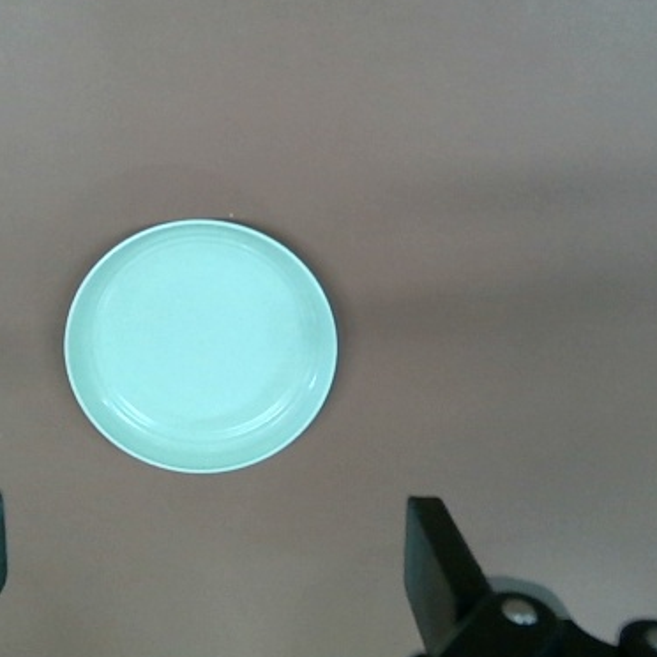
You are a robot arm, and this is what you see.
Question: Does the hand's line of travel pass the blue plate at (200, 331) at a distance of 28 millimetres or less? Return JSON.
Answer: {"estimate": false}

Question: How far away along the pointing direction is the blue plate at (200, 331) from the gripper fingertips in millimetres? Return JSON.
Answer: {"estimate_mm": 342}

